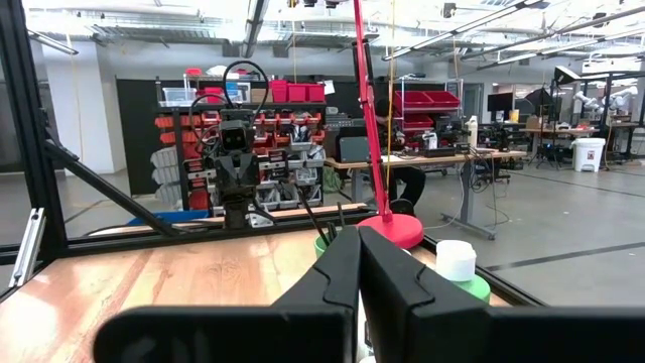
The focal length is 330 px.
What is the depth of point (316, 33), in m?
4.574
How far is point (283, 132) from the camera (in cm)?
224.8
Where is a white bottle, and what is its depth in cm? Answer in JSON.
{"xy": [471, 122], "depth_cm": 294.8}
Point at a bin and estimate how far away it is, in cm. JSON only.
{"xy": [588, 146], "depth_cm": 492.6}
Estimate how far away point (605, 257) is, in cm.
232.2
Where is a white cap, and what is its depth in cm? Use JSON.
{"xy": [456, 252], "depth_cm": 23.2}
